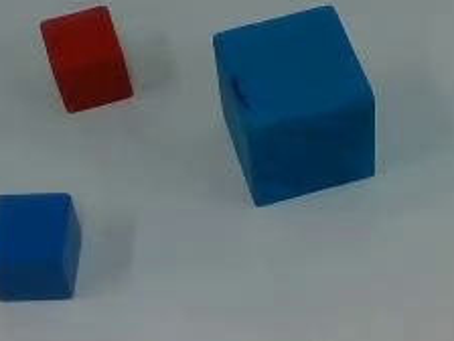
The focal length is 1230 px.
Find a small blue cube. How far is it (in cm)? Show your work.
Pixel: (294, 84)
Edges: (275, 19), (322, 190)
Size in the image = √((322 - 275)² + (190 - 19)²) = 177 px
Real size ≈ 6.7 cm
Depth = focal length × real size / size in the image = 1230 × 6.7 / 177 = 46.6 cm
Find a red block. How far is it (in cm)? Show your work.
Pixel: (82, 43)
Edges: (73, 12), (100, 104)
Size in the image = √((100 - 73)² + (104 - 12)²) = 96 px
Real size ≈ 3.9 cm
Depth = focal length × real size / size in the image = 1230 × 3.9 / 96 = 50.0 cm
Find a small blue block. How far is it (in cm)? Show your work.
Pixel: (33, 242)
Edges: (30, 196), (34, 300)
Size in the image = √((34 - 30)² + (300 - 196)²) = 104 px
Real size ≈ 3.8 cm
Depth = focal length × real size / size in the image = 1230 × 3.8 / 104 = 44.9 cm
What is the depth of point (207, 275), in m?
0.45
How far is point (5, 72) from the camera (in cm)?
52.8
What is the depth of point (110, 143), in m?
0.50
